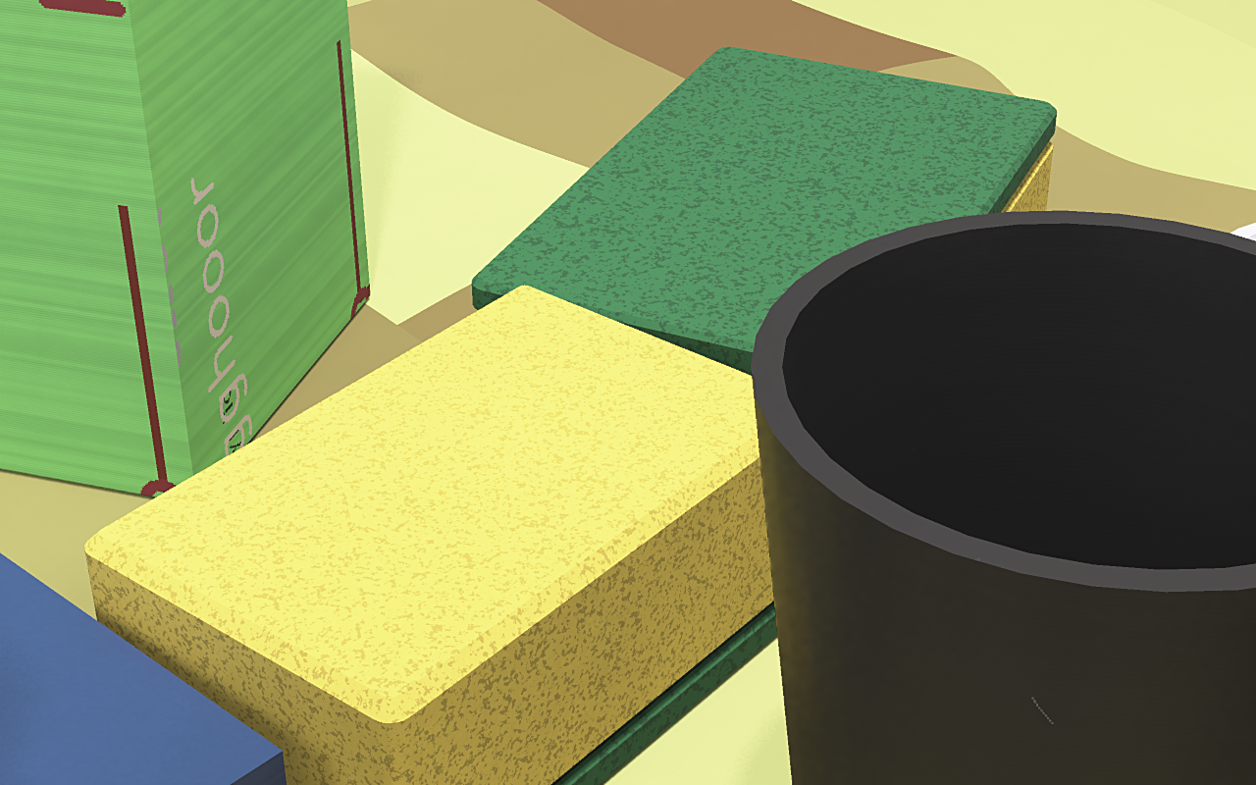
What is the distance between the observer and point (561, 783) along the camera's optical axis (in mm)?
281

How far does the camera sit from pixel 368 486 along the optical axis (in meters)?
0.283

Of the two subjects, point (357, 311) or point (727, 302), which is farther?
point (357, 311)

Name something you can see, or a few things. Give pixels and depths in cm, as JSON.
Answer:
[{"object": "sponge", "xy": [466, 557], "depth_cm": 26.9}]

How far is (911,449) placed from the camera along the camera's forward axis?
236 mm

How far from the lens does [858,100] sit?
1.297 ft

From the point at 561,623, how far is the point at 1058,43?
285 millimetres

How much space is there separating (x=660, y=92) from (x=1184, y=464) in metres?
0.263

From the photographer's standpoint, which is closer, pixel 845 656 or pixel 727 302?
pixel 845 656

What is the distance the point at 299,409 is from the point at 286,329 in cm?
1.4

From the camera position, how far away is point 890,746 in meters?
0.198

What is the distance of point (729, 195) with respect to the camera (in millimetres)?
363

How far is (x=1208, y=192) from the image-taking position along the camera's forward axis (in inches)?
17.22

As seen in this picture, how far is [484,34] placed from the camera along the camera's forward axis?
510 millimetres

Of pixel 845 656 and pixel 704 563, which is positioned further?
pixel 704 563

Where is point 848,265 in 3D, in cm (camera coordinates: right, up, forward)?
(2.3, 1.3, 22.1)

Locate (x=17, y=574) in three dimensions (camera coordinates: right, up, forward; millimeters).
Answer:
(-81, -24, 281)

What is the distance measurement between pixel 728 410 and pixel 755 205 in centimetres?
7.0
